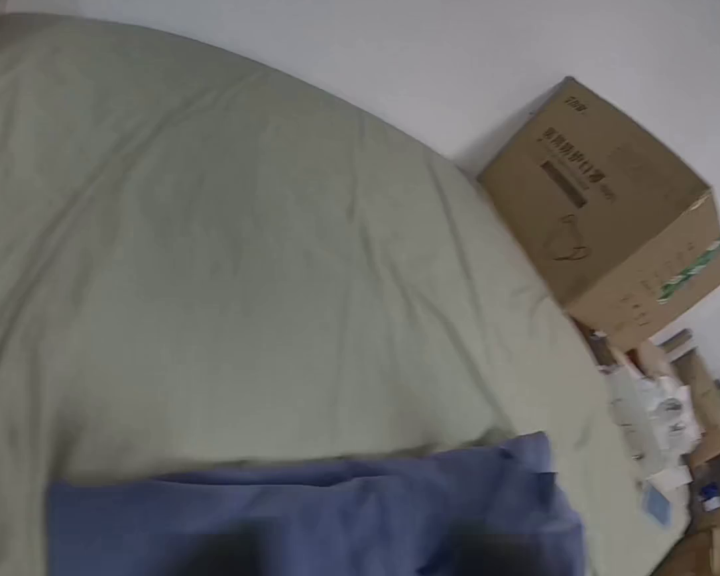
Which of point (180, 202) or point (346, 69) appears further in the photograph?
point (346, 69)

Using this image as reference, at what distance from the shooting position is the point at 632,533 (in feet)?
1.338

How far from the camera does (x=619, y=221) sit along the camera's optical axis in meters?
0.781

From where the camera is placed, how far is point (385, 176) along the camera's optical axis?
688 millimetres

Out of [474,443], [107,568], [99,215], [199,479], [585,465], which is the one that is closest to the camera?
[107,568]

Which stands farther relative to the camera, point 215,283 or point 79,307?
point 215,283

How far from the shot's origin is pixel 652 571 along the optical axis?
380 millimetres

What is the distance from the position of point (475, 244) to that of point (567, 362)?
289 mm

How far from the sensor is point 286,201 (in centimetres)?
43.8

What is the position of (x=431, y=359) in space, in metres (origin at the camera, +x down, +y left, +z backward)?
(0.075, -0.076, -0.390)

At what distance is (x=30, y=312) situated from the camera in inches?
7.44

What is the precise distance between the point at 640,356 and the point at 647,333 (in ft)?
0.370

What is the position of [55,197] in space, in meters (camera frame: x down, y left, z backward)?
(-0.095, 0.262, -0.258)

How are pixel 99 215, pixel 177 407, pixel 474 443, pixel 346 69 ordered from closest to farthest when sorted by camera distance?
pixel 177 407 → pixel 99 215 → pixel 474 443 → pixel 346 69

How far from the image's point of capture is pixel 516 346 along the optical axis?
0.538m

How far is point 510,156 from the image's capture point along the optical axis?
1.147 m

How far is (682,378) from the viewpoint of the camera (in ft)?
4.093

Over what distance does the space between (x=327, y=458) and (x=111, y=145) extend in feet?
1.270

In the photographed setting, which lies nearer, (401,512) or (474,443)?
(401,512)

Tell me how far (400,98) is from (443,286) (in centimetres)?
73.9

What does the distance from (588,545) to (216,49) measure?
1.176m

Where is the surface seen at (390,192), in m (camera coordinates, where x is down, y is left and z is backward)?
(-0.166, -0.051, -0.645)

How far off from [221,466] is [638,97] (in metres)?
1.605
